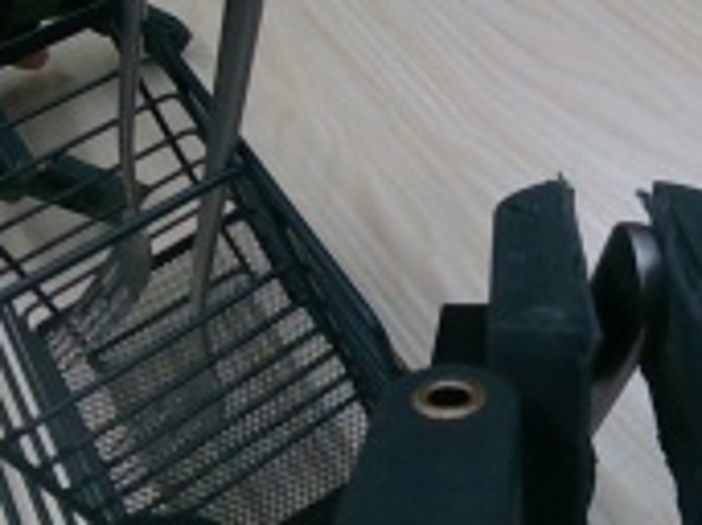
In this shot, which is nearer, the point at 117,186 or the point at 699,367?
the point at 699,367

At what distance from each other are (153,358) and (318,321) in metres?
0.07

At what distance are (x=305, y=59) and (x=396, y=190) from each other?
0.322 ft

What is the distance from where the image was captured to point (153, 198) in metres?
0.41

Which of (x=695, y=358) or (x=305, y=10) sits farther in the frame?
(x=305, y=10)

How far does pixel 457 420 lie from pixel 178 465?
268 mm

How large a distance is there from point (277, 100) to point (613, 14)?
163 mm

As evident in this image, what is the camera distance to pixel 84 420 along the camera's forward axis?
1.120 feet

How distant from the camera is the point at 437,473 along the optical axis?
0.208ft

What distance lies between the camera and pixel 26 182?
363mm

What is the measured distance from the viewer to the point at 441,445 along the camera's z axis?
6.7cm

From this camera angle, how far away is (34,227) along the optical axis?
1.321ft

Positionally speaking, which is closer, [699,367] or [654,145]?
[699,367]

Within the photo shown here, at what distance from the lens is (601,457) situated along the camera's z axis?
28.8cm

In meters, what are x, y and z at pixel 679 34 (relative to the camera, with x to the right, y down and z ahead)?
(0.150, -0.105, 0.386)

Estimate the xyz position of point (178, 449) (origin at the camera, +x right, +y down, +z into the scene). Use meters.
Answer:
(-0.055, 0.062, 0.324)

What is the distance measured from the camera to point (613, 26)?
0.40 m
